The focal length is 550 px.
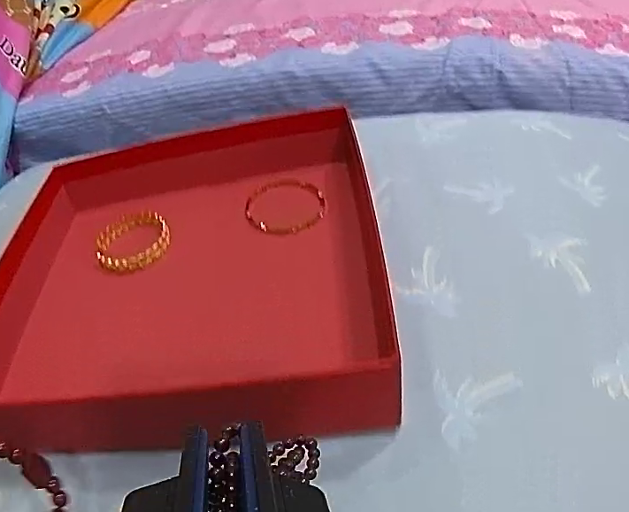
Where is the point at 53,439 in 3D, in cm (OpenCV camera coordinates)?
(-13.0, 9.2, 24.3)

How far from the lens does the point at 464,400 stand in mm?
251

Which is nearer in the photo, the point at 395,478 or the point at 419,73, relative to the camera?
the point at 395,478

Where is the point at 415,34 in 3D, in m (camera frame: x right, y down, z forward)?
(0.109, -0.227, 0.530)

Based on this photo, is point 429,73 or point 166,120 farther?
point 166,120

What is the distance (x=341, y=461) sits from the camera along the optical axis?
0.237 metres

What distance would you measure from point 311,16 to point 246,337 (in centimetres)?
46.4

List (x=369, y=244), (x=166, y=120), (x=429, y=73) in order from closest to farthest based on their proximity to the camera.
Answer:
1. (x=369, y=244)
2. (x=429, y=73)
3. (x=166, y=120)

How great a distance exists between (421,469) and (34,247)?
0.986 feet

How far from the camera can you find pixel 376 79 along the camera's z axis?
1.615 feet

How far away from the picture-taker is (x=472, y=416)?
243mm

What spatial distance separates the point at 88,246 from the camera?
393 millimetres

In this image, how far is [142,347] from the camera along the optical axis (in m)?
0.306

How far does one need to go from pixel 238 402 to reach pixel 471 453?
108mm

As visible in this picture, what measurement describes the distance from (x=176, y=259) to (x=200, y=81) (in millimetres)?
242

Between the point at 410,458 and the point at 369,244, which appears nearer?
the point at 410,458

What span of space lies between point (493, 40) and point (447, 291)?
0.321 metres

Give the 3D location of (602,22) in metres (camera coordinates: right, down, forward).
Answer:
(0.338, -0.270, 0.529)

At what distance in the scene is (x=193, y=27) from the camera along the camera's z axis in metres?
0.656

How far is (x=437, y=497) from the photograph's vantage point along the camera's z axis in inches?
8.53

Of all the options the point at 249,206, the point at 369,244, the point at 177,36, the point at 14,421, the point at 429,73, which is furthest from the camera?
the point at 177,36

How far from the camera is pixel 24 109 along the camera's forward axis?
57.1 cm

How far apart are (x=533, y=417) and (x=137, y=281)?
0.845 ft
